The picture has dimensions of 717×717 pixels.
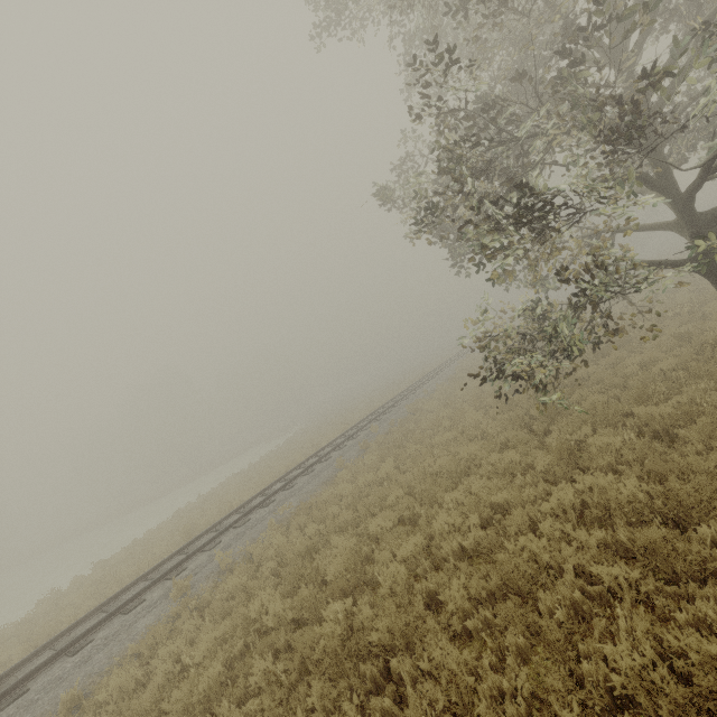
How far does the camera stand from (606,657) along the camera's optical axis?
141 inches

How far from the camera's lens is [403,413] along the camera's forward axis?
19.9 m

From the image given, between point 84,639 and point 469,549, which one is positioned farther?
point 84,639

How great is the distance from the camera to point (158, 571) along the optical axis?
453 inches

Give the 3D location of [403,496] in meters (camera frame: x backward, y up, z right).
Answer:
(-8.57, -3.31, 1.08)

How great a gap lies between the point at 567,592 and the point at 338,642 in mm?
3004

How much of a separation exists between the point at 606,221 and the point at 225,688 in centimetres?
977

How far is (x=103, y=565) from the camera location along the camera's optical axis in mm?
18234

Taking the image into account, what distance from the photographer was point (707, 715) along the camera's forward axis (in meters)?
2.62

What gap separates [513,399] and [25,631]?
1980cm

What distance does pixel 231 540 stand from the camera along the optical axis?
1153 centimetres

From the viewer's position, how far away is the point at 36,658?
30.0ft

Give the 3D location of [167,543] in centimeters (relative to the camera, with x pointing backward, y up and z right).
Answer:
(-1627, -841, -867)

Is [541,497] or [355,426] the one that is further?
[355,426]

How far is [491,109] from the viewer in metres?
7.79

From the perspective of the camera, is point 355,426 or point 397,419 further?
point 355,426

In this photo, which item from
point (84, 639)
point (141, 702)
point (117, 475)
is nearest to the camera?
point (141, 702)

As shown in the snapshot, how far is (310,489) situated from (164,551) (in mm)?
7966

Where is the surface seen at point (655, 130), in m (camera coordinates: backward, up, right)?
(-5.81, 3.69, 4.82)

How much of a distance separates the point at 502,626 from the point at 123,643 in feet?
28.2

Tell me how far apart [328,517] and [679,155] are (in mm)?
14609

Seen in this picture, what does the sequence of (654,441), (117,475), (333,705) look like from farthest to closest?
(117,475), (654,441), (333,705)
